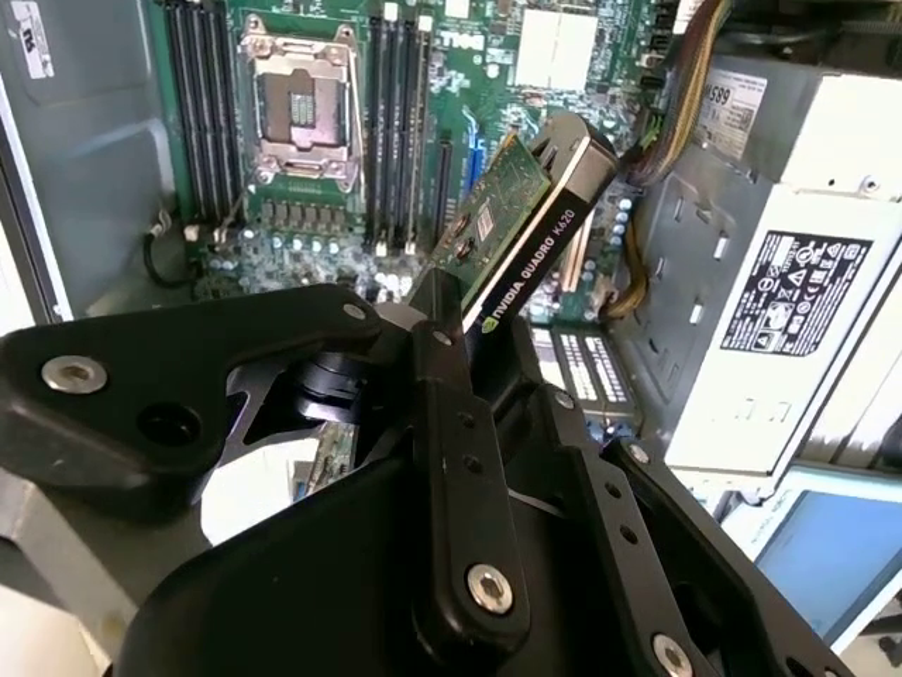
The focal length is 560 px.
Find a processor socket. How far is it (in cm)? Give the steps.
Pixel: (305, 78)
Opposite edges: (256, 105), (359, 99)
Size in pixels = sqrt((359 - 256)**2 + (105 - 99)**2) = 103 px
Physical size ~ 6.8 cm
Distance from the camera = focal length * physical size / size in pixels = 560 * 6.8 / 103 = 37.0 cm
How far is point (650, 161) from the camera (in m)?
0.300
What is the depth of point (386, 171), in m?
0.381
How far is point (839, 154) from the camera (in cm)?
23.7
